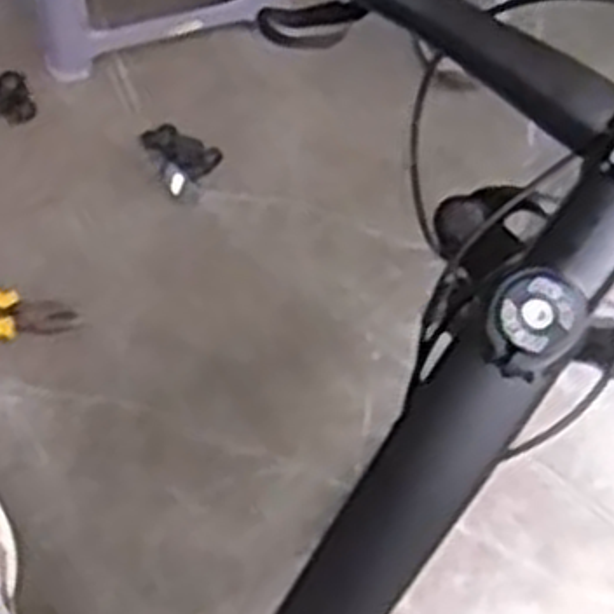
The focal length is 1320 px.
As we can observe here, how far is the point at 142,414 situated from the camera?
1431mm

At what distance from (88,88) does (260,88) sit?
201 millimetres

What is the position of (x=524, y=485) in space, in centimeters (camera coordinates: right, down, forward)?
(22.6, 18.5, 140.7)

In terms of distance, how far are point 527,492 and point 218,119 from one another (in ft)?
1.749

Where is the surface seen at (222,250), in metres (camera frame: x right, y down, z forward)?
(-0.095, -0.064, 1.486)

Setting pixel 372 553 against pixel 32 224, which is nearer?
pixel 372 553

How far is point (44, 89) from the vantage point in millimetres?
1505

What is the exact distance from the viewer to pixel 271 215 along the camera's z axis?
1.494 m

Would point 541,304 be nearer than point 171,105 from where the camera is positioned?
Yes

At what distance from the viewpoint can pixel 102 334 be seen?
1453 mm

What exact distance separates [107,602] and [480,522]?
0.389 metres

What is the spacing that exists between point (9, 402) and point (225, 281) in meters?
0.266

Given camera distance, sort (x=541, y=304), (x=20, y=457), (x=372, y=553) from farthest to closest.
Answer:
(x=20, y=457), (x=372, y=553), (x=541, y=304)

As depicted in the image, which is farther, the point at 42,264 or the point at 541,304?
the point at 42,264

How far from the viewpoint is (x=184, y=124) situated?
150.1 centimetres

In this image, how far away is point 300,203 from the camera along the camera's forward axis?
1.492 metres

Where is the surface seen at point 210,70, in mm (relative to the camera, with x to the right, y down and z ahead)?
(-111, -271, 1502)

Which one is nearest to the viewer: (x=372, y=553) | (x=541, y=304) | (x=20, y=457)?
(x=541, y=304)

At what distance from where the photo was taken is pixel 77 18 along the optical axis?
57.98 inches

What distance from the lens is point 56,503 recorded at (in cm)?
139.3

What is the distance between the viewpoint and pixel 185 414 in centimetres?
143.6

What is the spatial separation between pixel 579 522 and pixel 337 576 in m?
0.802

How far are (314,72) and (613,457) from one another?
53.2 cm
